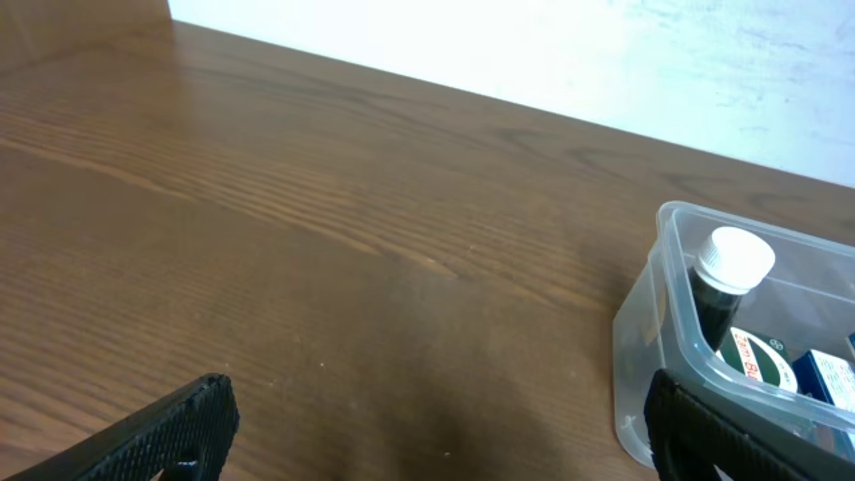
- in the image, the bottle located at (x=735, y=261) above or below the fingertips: above
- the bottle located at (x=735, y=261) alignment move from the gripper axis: right: 15 cm, down: 3 cm
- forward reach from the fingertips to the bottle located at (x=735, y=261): 11 cm
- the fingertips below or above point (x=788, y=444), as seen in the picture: above
